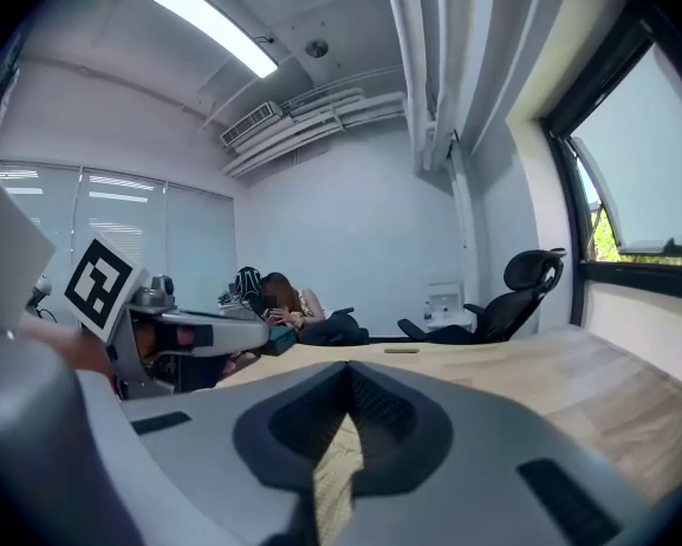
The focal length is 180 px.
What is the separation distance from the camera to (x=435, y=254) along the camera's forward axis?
1.74 metres

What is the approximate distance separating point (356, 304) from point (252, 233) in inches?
79.97

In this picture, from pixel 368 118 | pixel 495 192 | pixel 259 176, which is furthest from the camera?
pixel 259 176

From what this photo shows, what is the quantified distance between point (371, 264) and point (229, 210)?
2.47 m

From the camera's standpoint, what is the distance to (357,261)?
207.1 centimetres

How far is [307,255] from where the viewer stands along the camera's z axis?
2.32 metres

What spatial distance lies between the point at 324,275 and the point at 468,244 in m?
1.62

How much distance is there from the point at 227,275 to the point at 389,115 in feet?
10.12

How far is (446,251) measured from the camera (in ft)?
5.56

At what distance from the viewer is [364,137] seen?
6.528ft

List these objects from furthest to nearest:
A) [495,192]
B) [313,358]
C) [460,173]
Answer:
[460,173] > [495,192] > [313,358]

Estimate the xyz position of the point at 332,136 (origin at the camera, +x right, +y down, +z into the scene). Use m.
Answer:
(-0.131, -1.942, 2.167)

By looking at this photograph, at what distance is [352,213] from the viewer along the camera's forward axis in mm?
2079

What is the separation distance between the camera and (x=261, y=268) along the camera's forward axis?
2.65m

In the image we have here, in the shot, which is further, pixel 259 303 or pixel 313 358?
pixel 259 303

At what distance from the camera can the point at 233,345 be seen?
0.13 meters

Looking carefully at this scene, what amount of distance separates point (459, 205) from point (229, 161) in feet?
11.34

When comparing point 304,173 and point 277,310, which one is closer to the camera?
point 277,310

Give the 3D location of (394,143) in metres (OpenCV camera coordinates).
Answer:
(0.644, -1.601, 1.854)

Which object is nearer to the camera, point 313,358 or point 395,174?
point 313,358

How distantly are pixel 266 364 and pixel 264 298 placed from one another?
27.84 inches

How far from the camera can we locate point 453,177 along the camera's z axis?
1.37 metres

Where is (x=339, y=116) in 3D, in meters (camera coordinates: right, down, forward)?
(-0.029, -1.857, 1.706)
